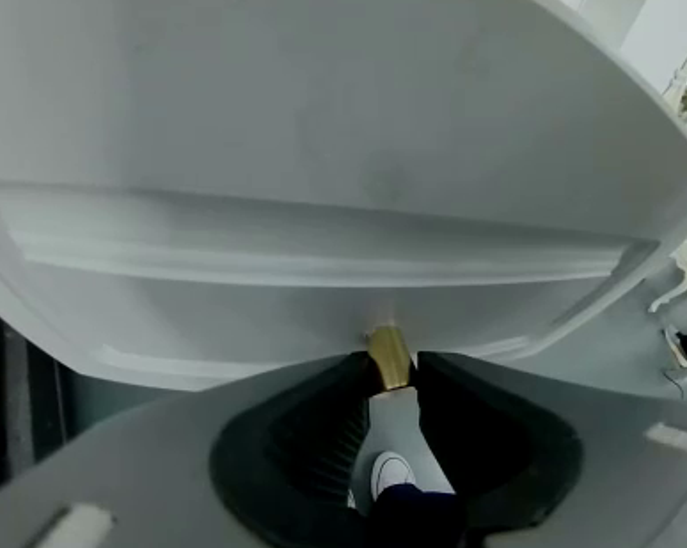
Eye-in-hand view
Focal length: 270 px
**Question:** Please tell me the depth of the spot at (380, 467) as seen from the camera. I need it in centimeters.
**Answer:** Approx. 54.4 cm.

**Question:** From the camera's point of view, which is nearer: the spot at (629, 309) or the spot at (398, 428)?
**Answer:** The spot at (398, 428).

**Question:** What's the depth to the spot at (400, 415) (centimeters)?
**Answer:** Approx. 63.5 cm.

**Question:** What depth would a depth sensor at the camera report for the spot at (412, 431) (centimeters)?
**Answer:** Approx. 61.9 cm.

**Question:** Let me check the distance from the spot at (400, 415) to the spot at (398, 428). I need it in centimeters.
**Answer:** Approx. 3.1 cm.

